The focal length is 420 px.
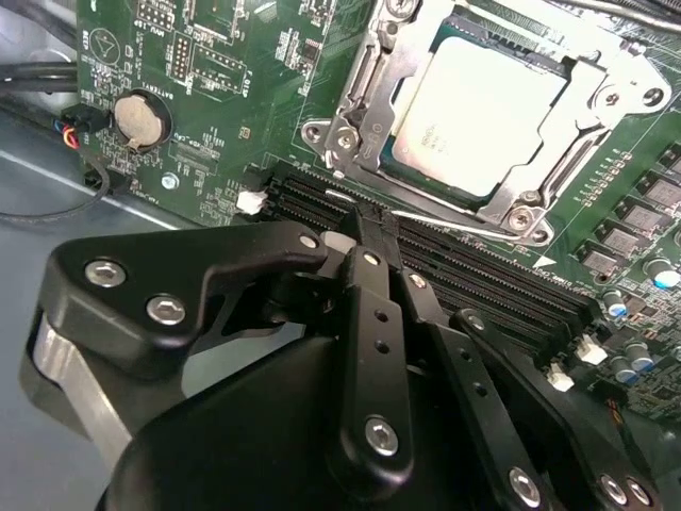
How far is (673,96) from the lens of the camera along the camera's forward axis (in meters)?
0.127

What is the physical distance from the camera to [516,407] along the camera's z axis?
0.324 feet

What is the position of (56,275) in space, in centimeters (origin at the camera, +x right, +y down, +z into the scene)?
(-4.4, 0.3, 6.5)

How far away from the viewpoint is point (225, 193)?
0.592 ft

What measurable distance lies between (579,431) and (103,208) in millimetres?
189

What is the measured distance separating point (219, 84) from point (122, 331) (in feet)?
0.387

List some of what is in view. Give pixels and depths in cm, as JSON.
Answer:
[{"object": "cpu cover", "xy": [580, 122], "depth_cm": 13.2}, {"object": "thin silver locking lever", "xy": [447, 220], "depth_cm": 16.5}]

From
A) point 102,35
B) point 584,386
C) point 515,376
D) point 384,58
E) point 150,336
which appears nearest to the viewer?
point 150,336

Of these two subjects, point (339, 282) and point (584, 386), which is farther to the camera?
point (584, 386)

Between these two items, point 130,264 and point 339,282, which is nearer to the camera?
point 130,264

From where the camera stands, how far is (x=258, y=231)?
10.3 cm

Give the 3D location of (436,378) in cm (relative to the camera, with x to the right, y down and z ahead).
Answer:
(2.1, 2.7, 9.0)

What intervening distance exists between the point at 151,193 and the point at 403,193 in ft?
0.370

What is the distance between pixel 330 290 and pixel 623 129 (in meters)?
0.109

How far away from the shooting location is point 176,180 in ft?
0.595

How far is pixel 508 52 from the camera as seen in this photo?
0.408 ft

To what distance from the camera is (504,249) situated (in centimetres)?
16.7

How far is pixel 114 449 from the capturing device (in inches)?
2.44
